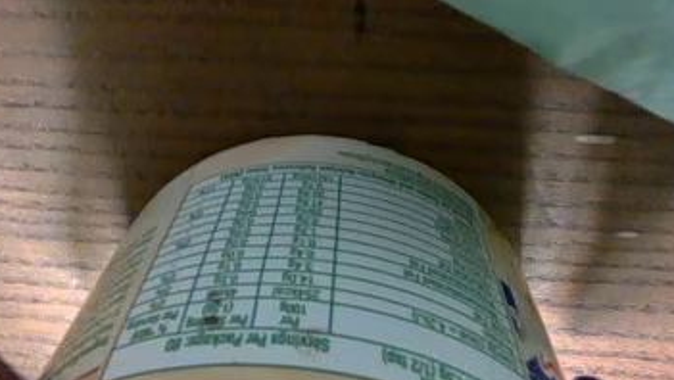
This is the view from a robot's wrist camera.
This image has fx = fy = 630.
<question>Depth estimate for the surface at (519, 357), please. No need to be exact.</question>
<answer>Depth: 3 inches.</answer>
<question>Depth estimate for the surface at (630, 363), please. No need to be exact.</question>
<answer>Depth: 4 inches.</answer>
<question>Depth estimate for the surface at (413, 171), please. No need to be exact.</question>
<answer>Depth: 4 inches.</answer>
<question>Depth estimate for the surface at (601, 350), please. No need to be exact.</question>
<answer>Depth: 4 inches.</answer>
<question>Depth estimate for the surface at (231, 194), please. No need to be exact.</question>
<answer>Depth: 3 inches.</answer>
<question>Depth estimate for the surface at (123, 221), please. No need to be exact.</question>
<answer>Depth: 4 inches.</answer>
